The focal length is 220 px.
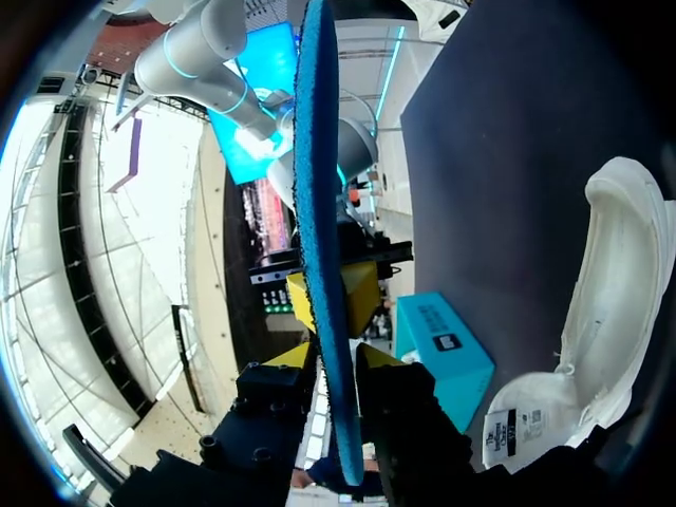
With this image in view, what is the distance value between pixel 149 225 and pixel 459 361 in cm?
569.0

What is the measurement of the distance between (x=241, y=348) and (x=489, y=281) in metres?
6.908

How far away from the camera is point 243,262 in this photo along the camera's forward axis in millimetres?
6317

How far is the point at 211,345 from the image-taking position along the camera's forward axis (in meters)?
5.206

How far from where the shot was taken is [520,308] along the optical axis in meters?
0.249

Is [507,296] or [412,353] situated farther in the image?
[412,353]

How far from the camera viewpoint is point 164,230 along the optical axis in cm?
426.9

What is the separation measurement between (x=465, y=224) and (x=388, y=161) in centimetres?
483.5

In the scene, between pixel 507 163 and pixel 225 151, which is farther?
pixel 225 151

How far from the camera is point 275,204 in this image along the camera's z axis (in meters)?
5.986

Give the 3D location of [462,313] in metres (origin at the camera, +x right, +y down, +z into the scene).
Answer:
(0.308, 0.133, 0.474)

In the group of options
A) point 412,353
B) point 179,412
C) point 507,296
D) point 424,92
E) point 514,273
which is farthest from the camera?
point 179,412

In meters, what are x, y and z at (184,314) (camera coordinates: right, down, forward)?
(-3.712, 1.357, 4.440)

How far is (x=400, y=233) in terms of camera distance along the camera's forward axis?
4.584m

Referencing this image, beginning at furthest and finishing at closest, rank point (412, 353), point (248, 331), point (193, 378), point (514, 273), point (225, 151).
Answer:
point (248, 331)
point (193, 378)
point (225, 151)
point (412, 353)
point (514, 273)

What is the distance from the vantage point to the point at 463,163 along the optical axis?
0.384m

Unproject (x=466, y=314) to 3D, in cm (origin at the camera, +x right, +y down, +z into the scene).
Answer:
(30.5, 13.0, 45.0)

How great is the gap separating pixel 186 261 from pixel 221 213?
160.3cm

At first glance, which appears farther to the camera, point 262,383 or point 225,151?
point 225,151

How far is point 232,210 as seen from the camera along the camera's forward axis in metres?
5.807

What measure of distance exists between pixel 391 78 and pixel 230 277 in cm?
603.0

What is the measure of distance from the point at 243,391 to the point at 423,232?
2.594ft

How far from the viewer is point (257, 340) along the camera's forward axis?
6662 millimetres
